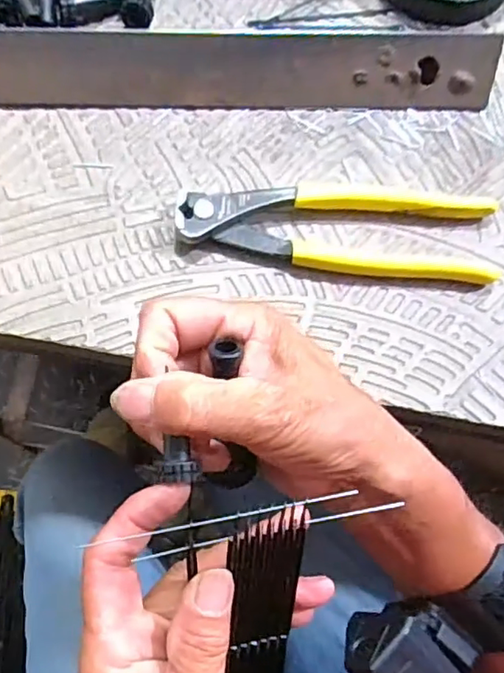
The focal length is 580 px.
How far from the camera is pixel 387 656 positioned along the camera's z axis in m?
0.227

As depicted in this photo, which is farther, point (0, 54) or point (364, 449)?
point (0, 54)

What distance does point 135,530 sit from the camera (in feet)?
0.663

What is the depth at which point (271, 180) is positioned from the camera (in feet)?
1.117

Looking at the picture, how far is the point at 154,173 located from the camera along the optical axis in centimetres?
33.8

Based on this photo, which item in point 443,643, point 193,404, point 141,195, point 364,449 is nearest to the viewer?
point 193,404

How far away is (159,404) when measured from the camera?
0.199 m

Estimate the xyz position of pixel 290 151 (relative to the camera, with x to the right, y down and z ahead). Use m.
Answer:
(0.020, -0.100, 0.348)

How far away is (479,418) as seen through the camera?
0.298m

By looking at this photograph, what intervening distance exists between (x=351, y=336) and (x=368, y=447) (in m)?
0.096

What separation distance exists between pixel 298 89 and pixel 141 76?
0.088m

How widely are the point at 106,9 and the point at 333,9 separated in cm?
13.4

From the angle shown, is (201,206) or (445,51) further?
(445,51)

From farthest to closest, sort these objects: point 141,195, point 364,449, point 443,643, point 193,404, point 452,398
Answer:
point 141,195 > point 452,398 > point 443,643 > point 364,449 > point 193,404

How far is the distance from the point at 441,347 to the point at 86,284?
0.617ft

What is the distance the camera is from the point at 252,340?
227 mm

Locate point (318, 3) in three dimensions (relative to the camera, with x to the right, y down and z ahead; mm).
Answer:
(38, -194, 389)

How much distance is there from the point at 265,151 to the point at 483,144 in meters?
0.122

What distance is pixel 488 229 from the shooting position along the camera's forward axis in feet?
1.111

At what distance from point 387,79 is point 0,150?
21.9cm

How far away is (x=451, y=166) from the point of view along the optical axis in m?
0.352

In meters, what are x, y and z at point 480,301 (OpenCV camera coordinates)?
(0.119, -0.016, 0.323)
